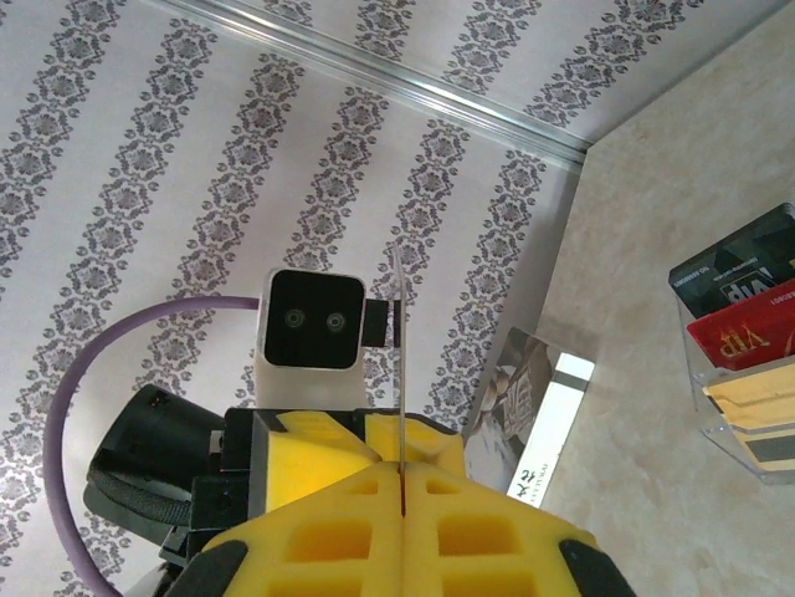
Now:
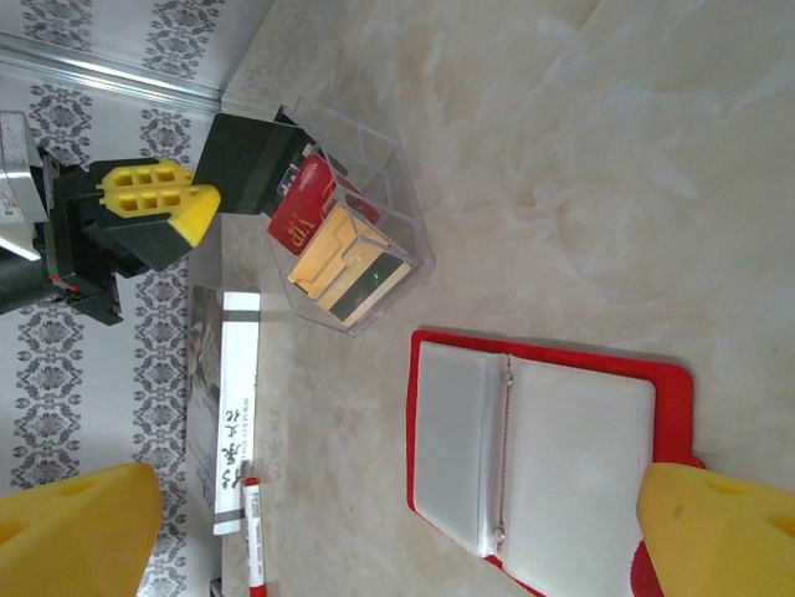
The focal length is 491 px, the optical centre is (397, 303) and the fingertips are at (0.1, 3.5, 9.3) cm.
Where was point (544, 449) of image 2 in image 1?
out of view
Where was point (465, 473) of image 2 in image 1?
out of view
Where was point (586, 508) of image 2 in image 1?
out of view
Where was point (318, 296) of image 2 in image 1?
[747, 427]
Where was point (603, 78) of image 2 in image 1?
out of view
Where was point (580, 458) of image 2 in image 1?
out of view
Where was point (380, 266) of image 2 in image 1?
out of view
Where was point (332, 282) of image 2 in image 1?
[785, 423]
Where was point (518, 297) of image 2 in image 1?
out of view
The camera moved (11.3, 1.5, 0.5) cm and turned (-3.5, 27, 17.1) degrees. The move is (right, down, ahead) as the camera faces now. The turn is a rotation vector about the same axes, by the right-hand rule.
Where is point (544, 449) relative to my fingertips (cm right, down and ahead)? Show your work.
Same point in image 1: out of view, so can't triangulate
Estimated depth ≈ 20.4 cm
Right of the camera = (x - centre x) · depth / focal length = (544 - 397) · 20.4 / 491 = 6.1 cm
Down from the camera = (y - centre y) · depth / focal length = (449 - 303) · 20.4 / 491 = 6.1 cm
From the fingertips = (right, down, depth) - fingertips = (6.1, 6.1, 20.4) - (0.1, 3.5, 9.3) = (6.0, 2.6, 11.1) cm
If I closed now, would that point be between the fingertips? no
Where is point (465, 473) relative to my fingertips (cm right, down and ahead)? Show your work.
Same point in image 1: out of view, so can't triangulate
Estimated depth ≈ 24.0 cm
Right of the camera = (x - centre x) · depth / focal length = (465 - 397) · 24.0 / 491 = 3.3 cm
Down from the camera = (y - centre y) · depth / focal length = (473 - 303) · 24.0 / 491 = 8.3 cm
From the fingertips = (right, down, depth) - fingertips = (3.3, 8.3, 24.0) - (0.1, 3.5, 9.3) = (3.2, 4.8, 14.7) cm
If I closed now, would that point be between the fingertips? no
